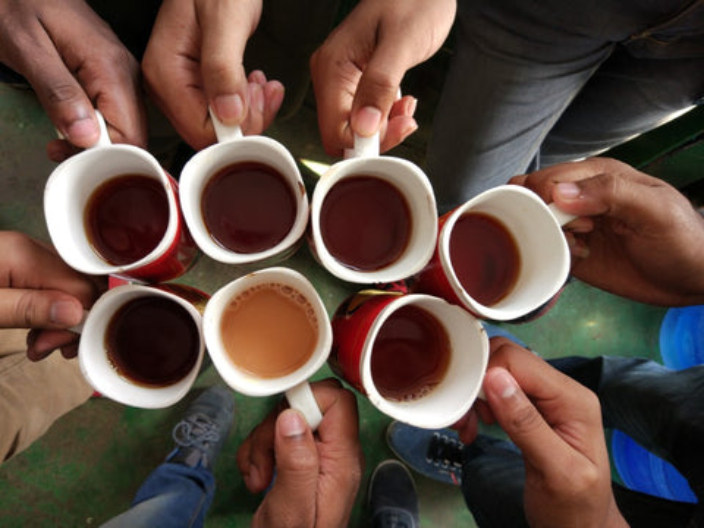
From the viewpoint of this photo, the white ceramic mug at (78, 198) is 328 mm away.
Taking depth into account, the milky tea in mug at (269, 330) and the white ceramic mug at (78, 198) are 155 mm apart.
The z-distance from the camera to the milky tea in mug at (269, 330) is 362 mm.
